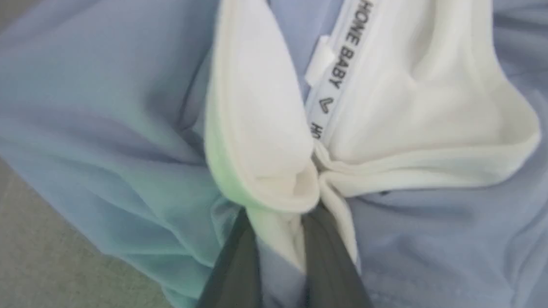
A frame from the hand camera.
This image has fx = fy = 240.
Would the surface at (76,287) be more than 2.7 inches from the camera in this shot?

Yes.

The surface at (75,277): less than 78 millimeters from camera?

No.

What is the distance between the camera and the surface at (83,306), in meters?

Maybe 0.109 meters.

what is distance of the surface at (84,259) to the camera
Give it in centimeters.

Estimated at 10.9 centimeters.

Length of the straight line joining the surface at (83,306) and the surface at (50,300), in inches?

Estimated: 0.7 inches.

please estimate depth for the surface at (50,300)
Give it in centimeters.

11.0 centimeters or so.

